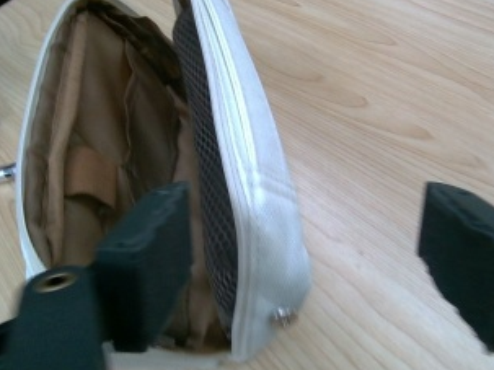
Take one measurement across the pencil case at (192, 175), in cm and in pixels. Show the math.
True span ≈ 9.6 cm
Edges: (17, 183), (287, 171)
Apparent span = √((287 - 17)² + (183 - 171)²) = 270 px
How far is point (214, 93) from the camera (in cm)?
12.4
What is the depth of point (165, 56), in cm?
25.3
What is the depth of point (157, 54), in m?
0.25
